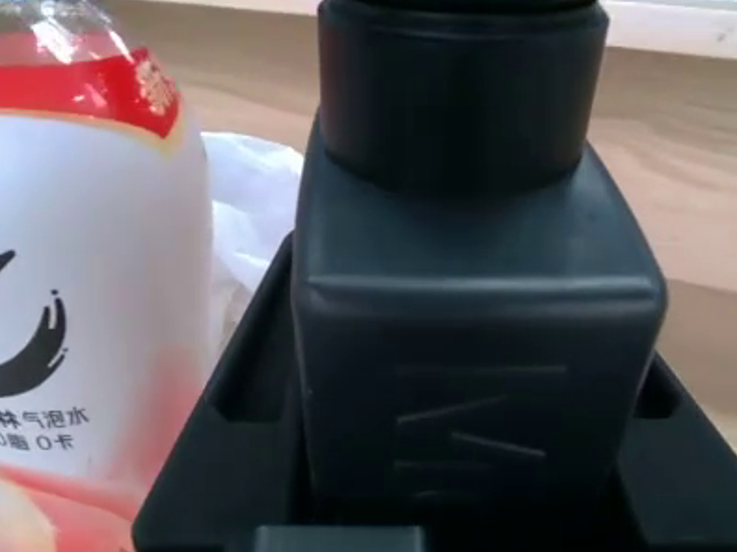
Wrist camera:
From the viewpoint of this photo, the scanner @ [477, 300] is 52mm away.
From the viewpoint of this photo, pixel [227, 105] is 453mm away.
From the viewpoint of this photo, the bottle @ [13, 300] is 105mm away.
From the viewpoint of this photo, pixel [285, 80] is 429mm away.
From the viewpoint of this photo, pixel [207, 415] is 78mm away.
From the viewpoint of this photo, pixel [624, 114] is 367mm away.
